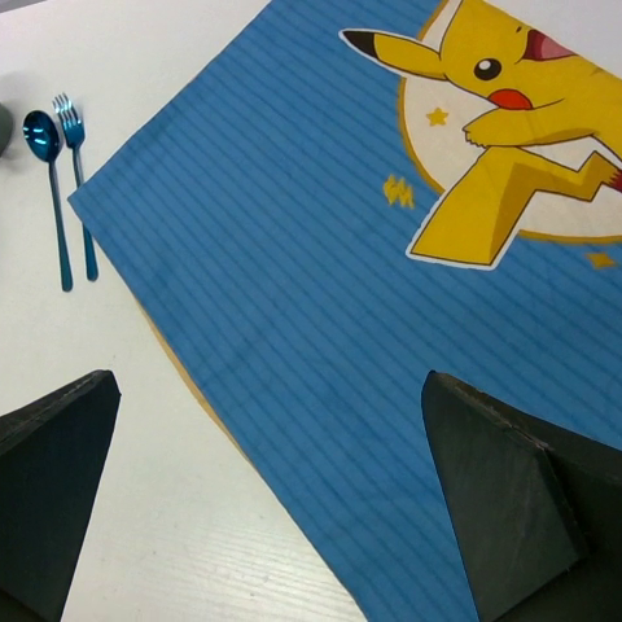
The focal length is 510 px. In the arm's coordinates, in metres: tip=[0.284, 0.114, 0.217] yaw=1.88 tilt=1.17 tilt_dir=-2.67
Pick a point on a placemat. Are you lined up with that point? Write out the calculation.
Placemat: at (375, 325)
Going straight down, the gripper lands at: (388, 424)
Gap right in the image ~ -0.006 m
Gap up in the image ~ 0.068 m
Image right, in the arm's axes = (cos(yaw), sin(yaw)) = (cos(1.88), sin(1.88)) = (-0.304, 0.953)
Image up, in the arm's axes = (-sin(yaw), cos(yaw)) = (-0.953, -0.304)
Move = gap right * image right + gap up * image up = -0.006 * (-0.304, 0.953) + 0.068 * (-0.953, -0.304) = (-0.063, -0.026) m
Goal = tip + move = (0.284, 0.114) + (-0.063, -0.026) = (0.221, 0.088) m
Distance to move = sqrt((-0.063)**2 + (-0.026)**2) = 0.068 m
Lined up (within 0.02 m)? 0.068 >= 0.02, so no
